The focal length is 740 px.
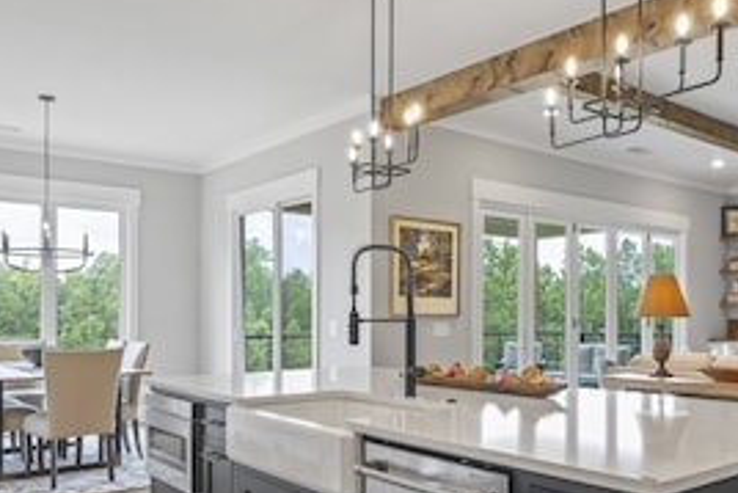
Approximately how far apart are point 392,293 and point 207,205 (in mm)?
3233

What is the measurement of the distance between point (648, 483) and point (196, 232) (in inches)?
296

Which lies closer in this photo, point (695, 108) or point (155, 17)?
point (155, 17)

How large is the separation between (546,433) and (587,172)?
5.97m

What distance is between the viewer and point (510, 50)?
14.9 feet

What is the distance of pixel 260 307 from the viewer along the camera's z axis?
7.43m

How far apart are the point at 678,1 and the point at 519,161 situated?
3.27 metres

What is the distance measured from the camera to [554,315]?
281 inches

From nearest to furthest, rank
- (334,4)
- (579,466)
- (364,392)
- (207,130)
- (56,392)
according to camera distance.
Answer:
(579,466) → (364,392) → (334,4) → (56,392) → (207,130)

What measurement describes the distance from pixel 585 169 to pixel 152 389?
17.1 feet

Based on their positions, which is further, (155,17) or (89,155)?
(89,155)

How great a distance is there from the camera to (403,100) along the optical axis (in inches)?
219

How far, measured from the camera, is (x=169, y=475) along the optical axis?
11.3 ft

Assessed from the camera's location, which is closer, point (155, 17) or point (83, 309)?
point (155, 17)

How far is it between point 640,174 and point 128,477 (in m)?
5.98

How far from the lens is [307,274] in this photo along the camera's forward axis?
263 inches

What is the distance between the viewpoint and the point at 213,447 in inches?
122

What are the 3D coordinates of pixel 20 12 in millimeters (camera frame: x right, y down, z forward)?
(-1824, -1239, 4430)

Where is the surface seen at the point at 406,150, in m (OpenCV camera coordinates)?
(0.34, -0.74, 5.91)

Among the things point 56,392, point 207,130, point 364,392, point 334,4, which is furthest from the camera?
point 207,130

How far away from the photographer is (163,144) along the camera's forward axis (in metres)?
7.56

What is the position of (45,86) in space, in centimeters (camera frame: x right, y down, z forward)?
(-225, -111, 581)

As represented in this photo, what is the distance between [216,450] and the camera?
10.1ft
